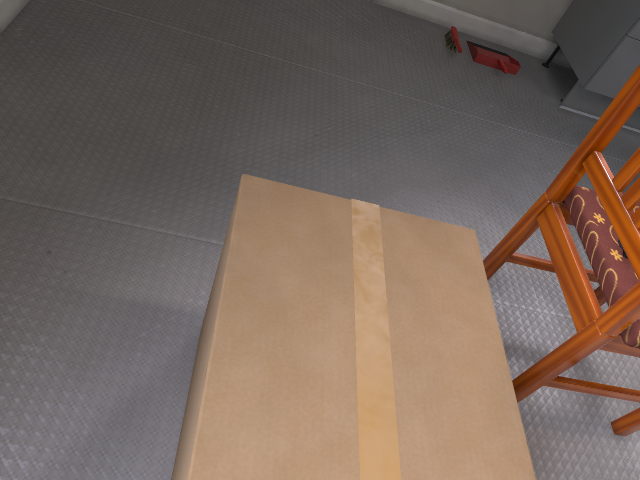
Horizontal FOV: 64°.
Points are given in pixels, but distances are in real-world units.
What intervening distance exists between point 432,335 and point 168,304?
69.2 centimetres

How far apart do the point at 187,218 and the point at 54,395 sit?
21.42 inches

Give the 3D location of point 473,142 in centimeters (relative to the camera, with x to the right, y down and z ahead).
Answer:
(62.1, -39.5, 205.7)

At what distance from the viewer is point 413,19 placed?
104.35 inches

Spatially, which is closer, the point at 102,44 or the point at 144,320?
the point at 144,320

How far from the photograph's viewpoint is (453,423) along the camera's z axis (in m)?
0.641

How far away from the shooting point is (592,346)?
3.260 feet

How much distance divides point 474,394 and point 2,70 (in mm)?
1576

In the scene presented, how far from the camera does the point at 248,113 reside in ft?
5.673

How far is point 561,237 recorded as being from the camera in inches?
44.77

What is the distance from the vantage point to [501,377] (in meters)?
0.710

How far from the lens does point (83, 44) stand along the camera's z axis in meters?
1.693

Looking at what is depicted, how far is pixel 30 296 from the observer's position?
1.097 meters

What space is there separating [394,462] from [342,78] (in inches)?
68.28

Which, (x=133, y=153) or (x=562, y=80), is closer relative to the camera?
(x=133, y=153)

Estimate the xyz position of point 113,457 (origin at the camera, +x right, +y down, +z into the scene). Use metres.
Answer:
(-0.386, 0.407, 0.951)

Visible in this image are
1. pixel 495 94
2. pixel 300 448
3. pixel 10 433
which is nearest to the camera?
pixel 300 448

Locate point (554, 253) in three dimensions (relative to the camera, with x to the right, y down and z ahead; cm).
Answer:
(53.0, 3.0, 114.8)

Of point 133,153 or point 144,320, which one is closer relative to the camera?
point 144,320

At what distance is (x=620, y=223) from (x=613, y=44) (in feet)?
5.528

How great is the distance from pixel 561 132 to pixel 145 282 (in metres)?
2.004

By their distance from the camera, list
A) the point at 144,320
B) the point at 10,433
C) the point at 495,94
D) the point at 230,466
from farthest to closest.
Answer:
the point at 495,94 > the point at 144,320 > the point at 10,433 > the point at 230,466

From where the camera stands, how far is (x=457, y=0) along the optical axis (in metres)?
2.627
